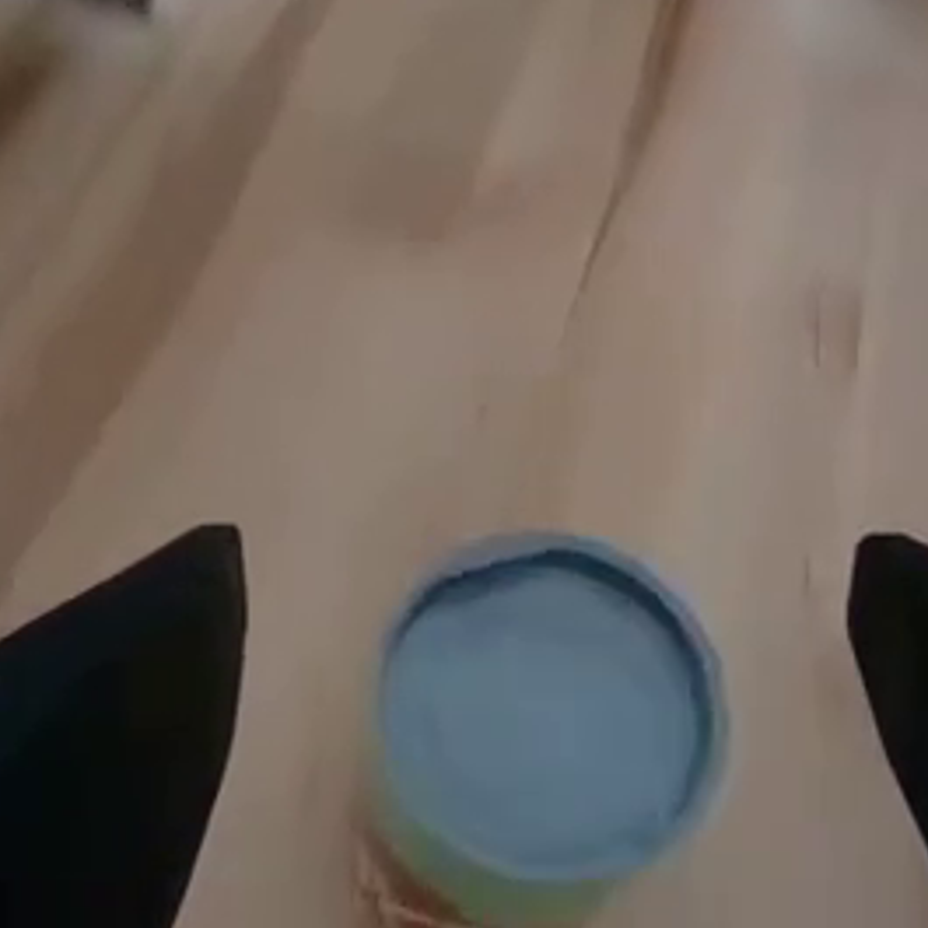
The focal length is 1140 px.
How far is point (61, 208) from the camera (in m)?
0.363
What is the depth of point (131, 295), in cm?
34.7
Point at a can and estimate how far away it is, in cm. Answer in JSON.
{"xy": [544, 723], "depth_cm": 20.3}
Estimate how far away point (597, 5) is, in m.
0.470
